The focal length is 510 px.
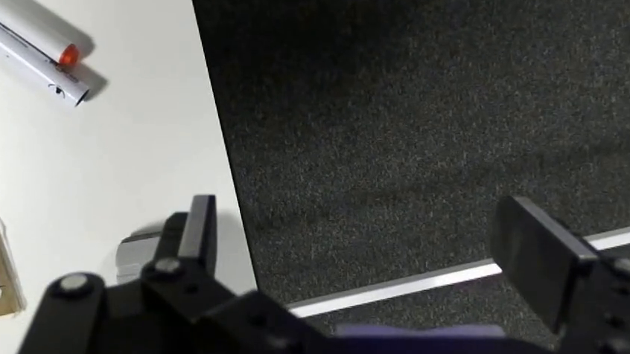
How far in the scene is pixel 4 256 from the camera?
0.388 m

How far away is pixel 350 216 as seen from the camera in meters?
1.242

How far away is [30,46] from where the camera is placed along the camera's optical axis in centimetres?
34.0

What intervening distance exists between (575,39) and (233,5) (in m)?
0.773

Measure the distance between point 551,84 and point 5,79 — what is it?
46.45 inches

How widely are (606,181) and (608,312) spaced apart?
1.391 meters

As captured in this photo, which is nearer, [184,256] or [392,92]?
[184,256]

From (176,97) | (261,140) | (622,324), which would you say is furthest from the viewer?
(261,140)

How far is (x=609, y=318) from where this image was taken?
3.98 inches

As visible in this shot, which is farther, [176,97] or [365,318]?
[365,318]

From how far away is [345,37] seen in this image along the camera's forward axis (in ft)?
3.665

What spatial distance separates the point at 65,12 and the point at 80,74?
0.046 m

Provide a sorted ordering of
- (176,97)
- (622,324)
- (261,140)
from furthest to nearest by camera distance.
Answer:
(261,140) > (176,97) > (622,324)

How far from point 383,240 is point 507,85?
45.8 cm

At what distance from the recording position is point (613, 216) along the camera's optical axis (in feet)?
4.477

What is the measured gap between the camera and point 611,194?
4.414ft

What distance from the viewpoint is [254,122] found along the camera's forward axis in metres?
1.137

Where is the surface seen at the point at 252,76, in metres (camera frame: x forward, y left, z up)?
(1.106, 0.140, 0.221)

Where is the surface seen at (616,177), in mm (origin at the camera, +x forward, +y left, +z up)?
(1336, -726, 2)

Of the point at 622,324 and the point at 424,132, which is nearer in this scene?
the point at 622,324

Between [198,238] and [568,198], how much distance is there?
1363 millimetres

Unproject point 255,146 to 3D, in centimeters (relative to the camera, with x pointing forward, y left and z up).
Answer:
(115.2, 13.8, 7.1)

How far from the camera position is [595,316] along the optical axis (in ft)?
0.332
